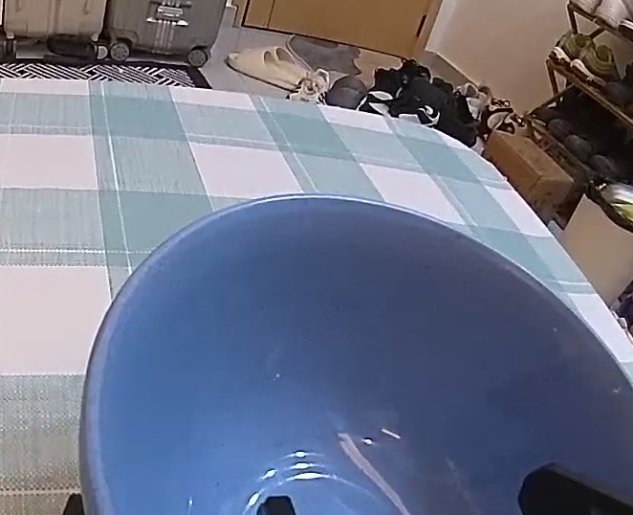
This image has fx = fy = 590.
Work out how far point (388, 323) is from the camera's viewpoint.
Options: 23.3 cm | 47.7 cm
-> 23.3 cm
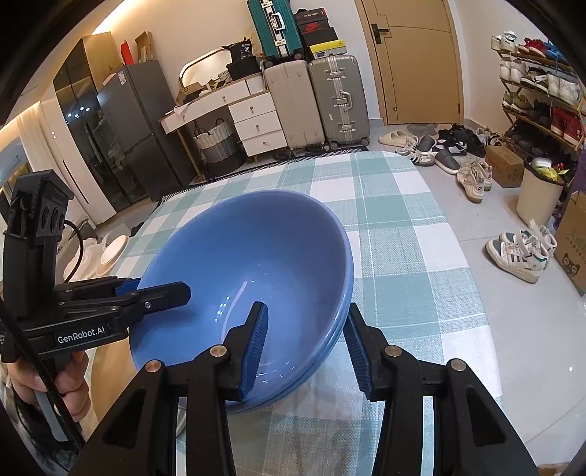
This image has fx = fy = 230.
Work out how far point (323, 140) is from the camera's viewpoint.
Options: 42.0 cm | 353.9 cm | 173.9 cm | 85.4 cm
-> 173.9 cm
